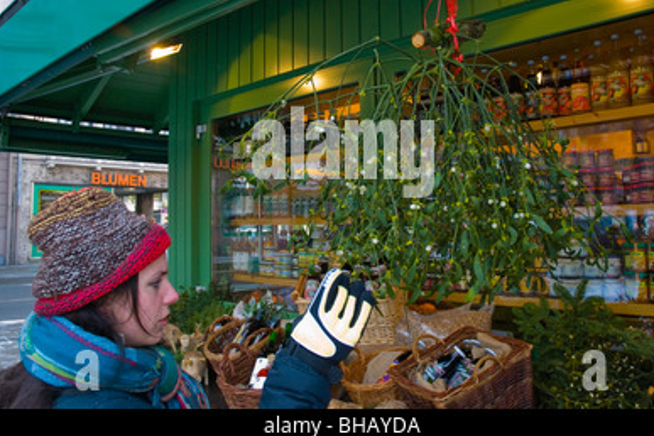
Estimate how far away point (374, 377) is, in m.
2.289
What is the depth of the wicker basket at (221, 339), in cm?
317.4
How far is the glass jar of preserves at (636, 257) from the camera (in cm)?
269.9
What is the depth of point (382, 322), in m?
2.713
